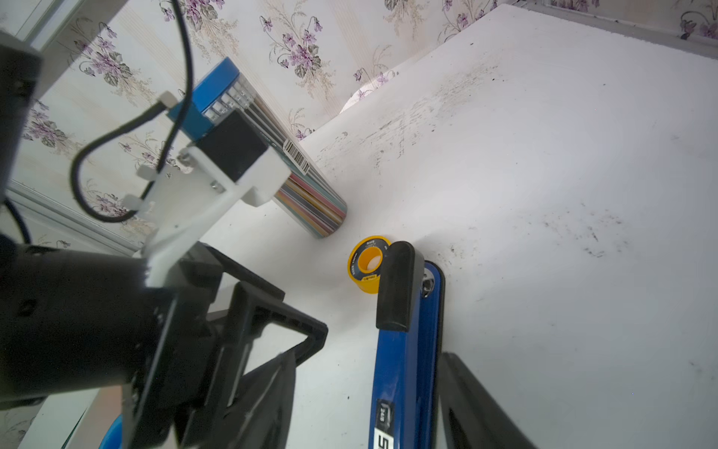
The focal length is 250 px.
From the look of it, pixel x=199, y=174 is thirteen centimetres from the camera.
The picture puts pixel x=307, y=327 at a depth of sixteen centimetres.
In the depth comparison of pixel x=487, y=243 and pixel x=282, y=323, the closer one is pixel x=282, y=323.
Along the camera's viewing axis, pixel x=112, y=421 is thirty centimetres out.
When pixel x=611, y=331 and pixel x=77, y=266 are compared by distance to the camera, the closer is pixel x=77, y=266.
